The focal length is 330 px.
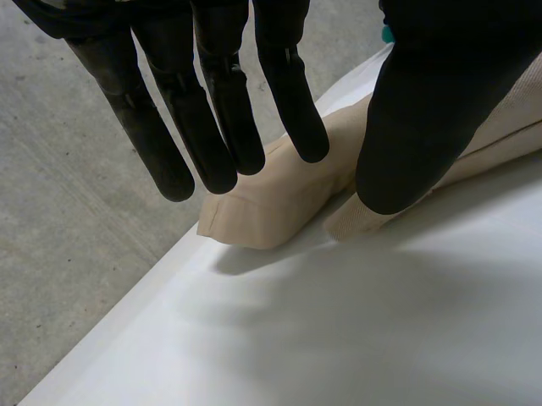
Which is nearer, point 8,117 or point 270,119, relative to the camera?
point 8,117

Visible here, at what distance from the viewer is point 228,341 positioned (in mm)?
171

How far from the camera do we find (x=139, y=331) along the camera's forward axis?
0.928ft

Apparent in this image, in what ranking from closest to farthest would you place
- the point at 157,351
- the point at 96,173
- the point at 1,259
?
the point at 157,351 → the point at 1,259 → the point at 96,173

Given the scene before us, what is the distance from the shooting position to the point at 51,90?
0.477 m

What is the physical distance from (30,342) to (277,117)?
57.0cm

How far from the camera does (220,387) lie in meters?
0.144

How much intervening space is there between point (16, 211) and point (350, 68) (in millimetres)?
830

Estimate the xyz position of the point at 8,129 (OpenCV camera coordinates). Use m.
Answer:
(-0.350, -0.101, 0.437)

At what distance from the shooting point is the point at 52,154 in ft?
1.514

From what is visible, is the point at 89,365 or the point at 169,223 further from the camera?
the point at 169,223

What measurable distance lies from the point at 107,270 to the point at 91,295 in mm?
39

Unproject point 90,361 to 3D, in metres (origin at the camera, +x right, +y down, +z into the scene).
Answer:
(-0.173, 0.149, 0.314)

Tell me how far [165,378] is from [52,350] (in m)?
0.332

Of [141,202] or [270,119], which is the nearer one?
[141,202]

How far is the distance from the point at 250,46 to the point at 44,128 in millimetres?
443

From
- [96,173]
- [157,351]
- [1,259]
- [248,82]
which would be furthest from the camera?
[248,82]

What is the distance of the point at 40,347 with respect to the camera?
410 mm

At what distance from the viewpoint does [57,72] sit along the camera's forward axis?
0.487 metres

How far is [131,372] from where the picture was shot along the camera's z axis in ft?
0.725

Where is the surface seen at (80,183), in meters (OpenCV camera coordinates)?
(-0.274, -0.031, 0.475)

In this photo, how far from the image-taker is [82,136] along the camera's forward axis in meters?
0.489

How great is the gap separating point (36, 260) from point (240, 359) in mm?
400
